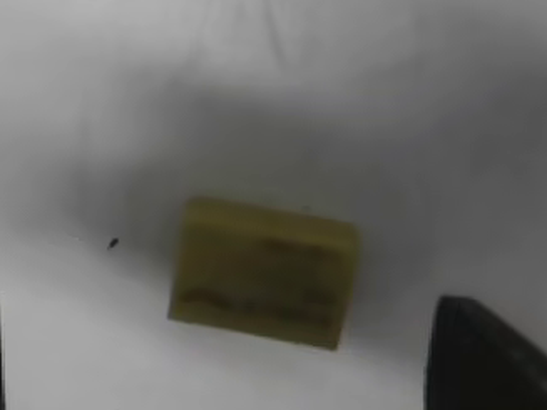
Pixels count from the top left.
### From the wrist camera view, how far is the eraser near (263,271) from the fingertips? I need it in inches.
1.2

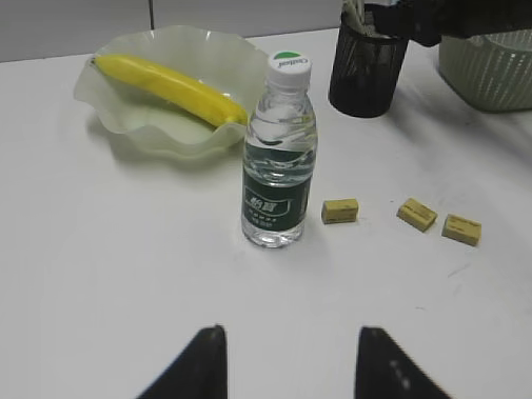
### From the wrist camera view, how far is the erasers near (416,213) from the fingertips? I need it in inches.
15.7

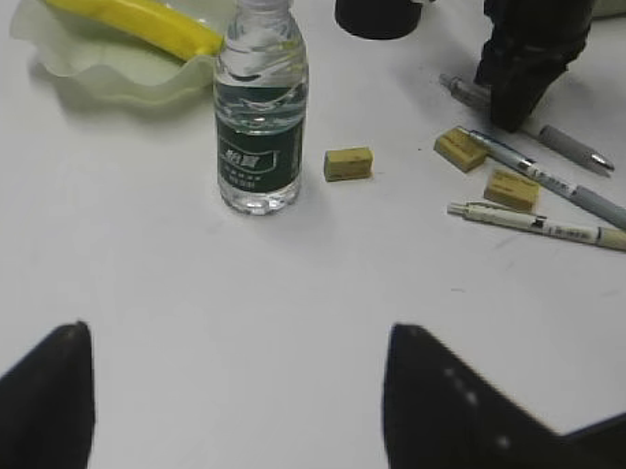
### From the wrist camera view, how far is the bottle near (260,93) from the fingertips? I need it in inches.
11.3

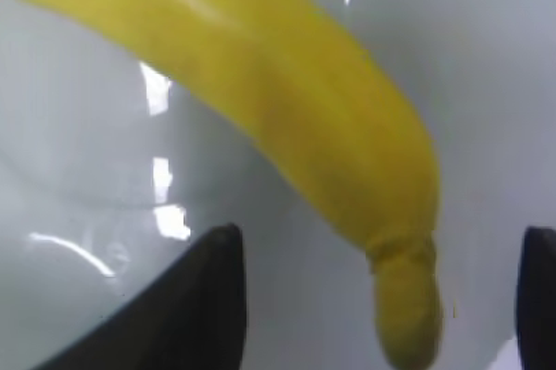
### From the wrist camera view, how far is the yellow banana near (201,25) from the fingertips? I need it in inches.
2.7

